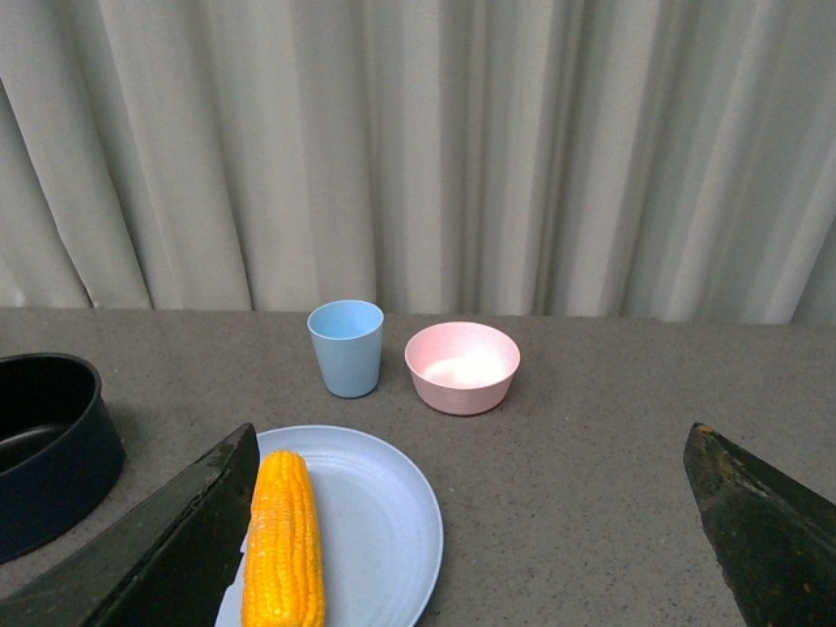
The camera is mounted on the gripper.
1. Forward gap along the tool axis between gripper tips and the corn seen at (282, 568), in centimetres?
Approximately 12.5 centimetres
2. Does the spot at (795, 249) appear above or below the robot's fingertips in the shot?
Above
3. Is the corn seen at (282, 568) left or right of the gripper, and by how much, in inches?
Left 3.7 inches
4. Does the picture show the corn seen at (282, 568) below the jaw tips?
Yes
